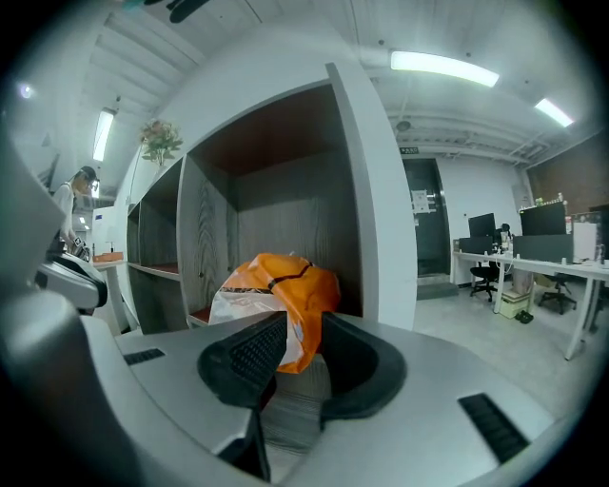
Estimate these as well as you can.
1. How far is the spot at <185, 208> from where the picture was taken? Roughly is fine.
19 centimetres
2. The spot at <398, 240> is how far from the camera? Roughly is fine.
20 centimetres
3. Of the two, the spot at <409, 145> and the spot at <300, 129>, which is closest to the camera?
the spot at <300, 129>
4. Determine whether the spot at <206, 146> is positioned farther from the camera than the spot at <245, 189>. Answer yes or no.
no
